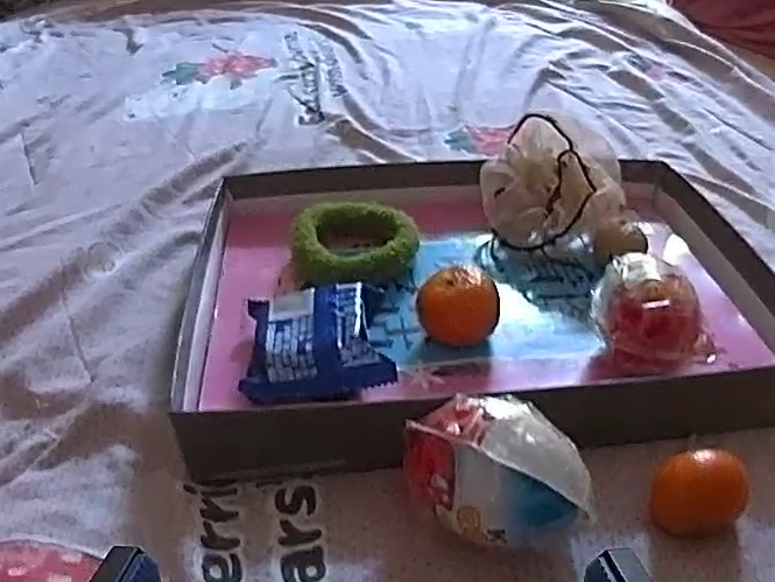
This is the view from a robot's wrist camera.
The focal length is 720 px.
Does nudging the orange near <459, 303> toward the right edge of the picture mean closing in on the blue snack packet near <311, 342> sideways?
No.

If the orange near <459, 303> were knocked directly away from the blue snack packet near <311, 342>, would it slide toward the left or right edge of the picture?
Right.

